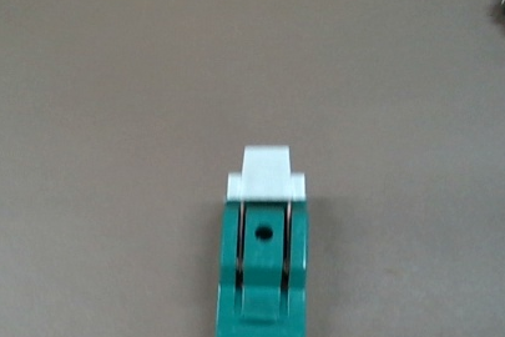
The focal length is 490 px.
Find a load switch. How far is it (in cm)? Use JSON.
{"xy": [264, 326], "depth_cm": 23.1}
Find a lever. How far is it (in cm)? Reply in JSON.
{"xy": [264, 174], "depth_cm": 23.4}
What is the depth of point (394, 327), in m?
0.252
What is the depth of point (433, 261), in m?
0.261
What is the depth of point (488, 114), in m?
0.284
